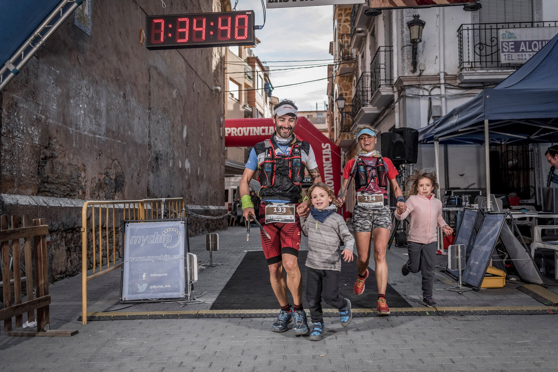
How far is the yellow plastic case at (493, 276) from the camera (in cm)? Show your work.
Endpoints: (482, 282), (505, 282)
Actual size ≈ 30.5 cm
Apparent size = 505 - 482 = 23 px
Focal length ≈ 470 px
Distance = focal length × actual size / apparent size = 470 × 30.5 / 23 = 623.3 cm
